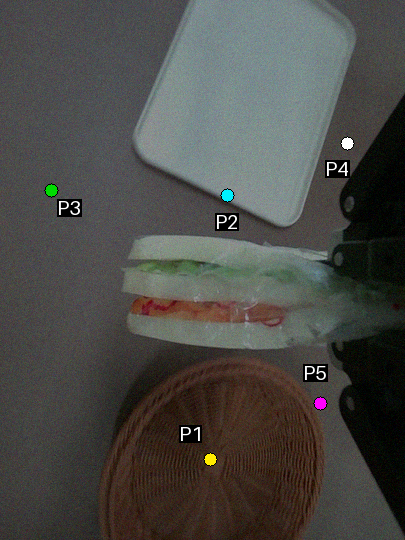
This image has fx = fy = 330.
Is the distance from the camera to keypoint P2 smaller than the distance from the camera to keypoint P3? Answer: Nope.
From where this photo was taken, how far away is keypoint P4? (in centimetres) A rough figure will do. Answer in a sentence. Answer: The z-distance from the camera to keypoint P4 is 54 centimeters.
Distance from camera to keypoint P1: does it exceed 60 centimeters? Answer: Nope.
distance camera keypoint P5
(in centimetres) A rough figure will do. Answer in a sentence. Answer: The depth of keypoint P5 is 51 centimeters.
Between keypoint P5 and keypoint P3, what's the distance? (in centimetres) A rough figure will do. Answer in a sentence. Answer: Keypoint P5 and keypoint P3 sit about 49 centimeters from each other.
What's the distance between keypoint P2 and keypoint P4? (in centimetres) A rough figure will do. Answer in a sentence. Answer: From keypoint P2 to keypoint P4 it is 24 centimeters.
